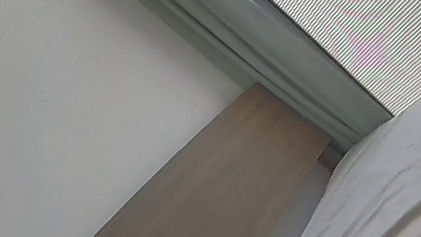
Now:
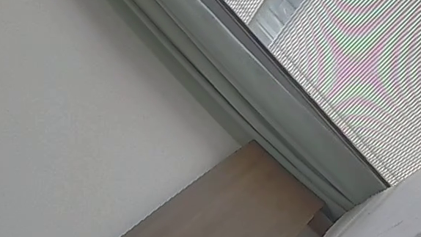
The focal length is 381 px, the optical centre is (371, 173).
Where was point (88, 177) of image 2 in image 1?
[100, 136]
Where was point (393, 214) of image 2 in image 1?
[404, 138]
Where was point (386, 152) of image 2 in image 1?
[387, 83]
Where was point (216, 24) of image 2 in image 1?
out of view
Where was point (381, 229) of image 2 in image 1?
[393, 153]
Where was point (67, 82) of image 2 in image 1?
[66, 46]
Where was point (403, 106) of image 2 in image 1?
[403, 35]
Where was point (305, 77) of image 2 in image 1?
[303, 15]
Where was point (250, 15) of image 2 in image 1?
out of view
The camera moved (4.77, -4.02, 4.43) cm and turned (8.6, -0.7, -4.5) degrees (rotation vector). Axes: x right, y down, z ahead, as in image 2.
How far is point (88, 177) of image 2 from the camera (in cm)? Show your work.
In image 1: (100, 136)
Lens distortion: too large to triangulate
Depth by eye ≈ 105.5 cm
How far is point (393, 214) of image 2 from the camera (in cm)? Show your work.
In image 1: (404, 138)
Lens distortion: small
Corrected for the turn = (404, 138) rotated by (-8.6, 0.7, 4.5) degrees = (409, 198)
Parallax in x = 409 − 393 = 16 px
Pixels from centre = 409 − 371 = 38 px
Depth = (focal length × move right − pixels from centre × move ahead) / parallax = (381 × 4.77 − 38 × 4.43) / 16 = (1817.37 − 168.34) / 16 = 1649.03 / 16 = 103.1 cm
